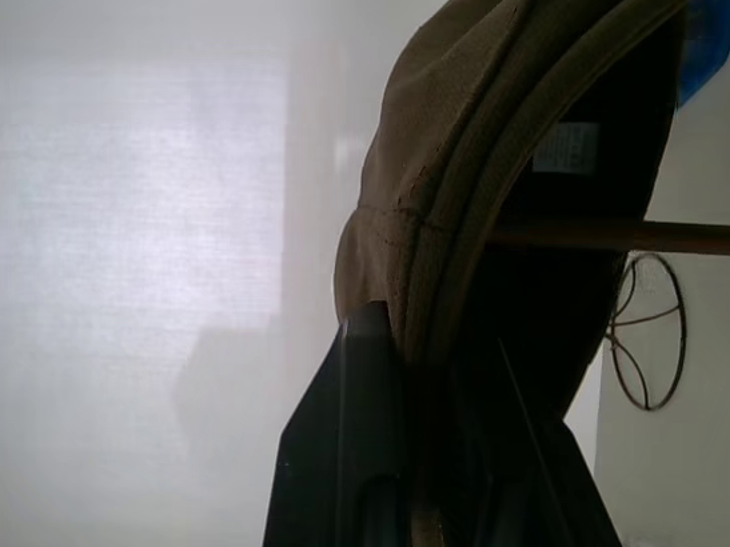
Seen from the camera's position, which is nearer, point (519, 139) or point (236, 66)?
point (519, 139)

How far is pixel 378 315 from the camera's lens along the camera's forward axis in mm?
78

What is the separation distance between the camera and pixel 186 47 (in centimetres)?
77.7

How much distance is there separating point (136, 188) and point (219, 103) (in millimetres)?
184

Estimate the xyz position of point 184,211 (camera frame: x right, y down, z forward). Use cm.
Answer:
(-27.7, -9.5, 80.4)

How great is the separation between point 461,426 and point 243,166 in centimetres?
77.6

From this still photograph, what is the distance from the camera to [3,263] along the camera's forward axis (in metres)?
0.83

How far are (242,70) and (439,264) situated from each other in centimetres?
79.2

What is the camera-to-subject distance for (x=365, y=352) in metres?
0.07

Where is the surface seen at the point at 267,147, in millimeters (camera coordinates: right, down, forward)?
(-146, -190, 790)

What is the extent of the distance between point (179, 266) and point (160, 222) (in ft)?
0.24

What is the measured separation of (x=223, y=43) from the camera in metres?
0.77

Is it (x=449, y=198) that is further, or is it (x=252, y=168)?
(x=252, y=168)

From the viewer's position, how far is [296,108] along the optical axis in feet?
2.57

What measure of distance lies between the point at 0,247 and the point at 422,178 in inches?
37.66

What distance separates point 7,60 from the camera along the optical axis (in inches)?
31.22

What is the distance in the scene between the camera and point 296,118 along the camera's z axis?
2.573ft

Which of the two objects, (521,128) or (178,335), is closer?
(521,128)

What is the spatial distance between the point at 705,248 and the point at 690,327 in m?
0.41

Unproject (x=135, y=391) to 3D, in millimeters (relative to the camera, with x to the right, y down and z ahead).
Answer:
(-369, 191, 836)

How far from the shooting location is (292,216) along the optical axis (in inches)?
31.59
